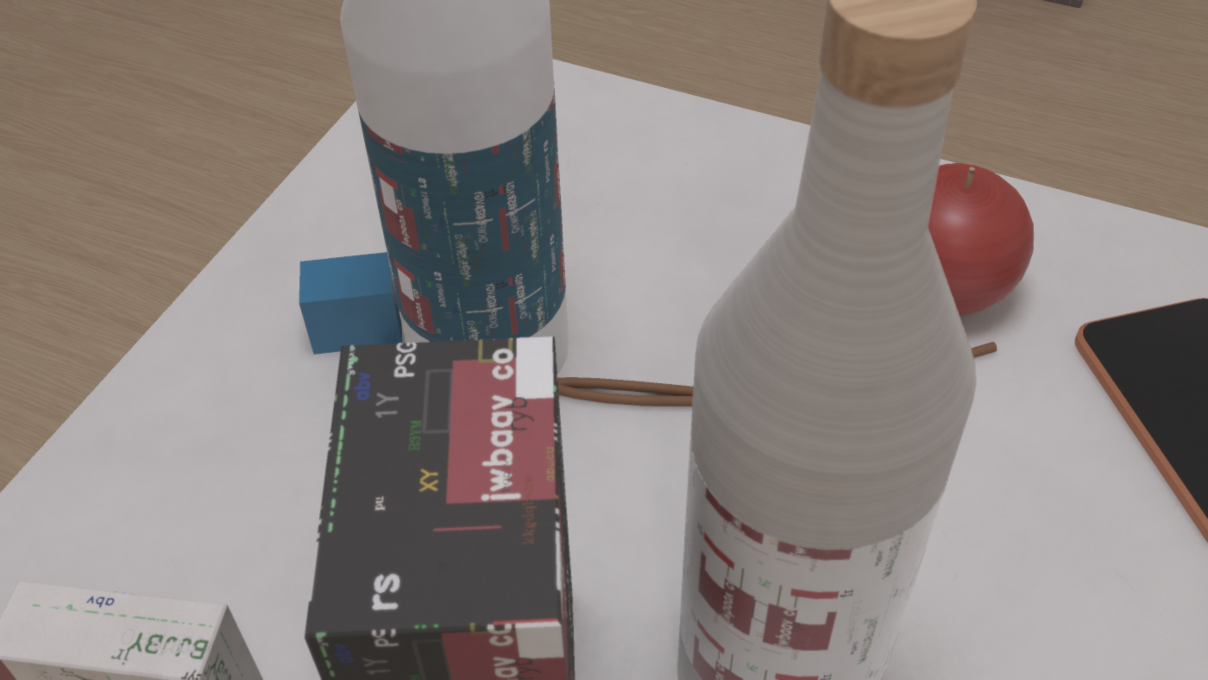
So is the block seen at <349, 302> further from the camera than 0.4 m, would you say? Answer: yes
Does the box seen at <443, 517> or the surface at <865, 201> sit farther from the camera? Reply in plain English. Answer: Of the box seen at <443, 517> and the surface at <865, 201>, the one with the larger depth is the box seen at <443, 517>.
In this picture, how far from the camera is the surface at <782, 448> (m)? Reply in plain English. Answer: Along the camera's viewing axis, the surface at <782, 448> is 0.322 m out.
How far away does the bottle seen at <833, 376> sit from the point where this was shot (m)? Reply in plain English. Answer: From the lens, the bottle seen at <833, 376> is about 0.309 m away.
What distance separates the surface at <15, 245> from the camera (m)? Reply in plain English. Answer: The range from the camera to the surface at <15, 245> is 1.561 m.
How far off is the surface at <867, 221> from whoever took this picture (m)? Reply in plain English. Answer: Measured from the camera, the surface at <867, 221> is 0.286 m away.
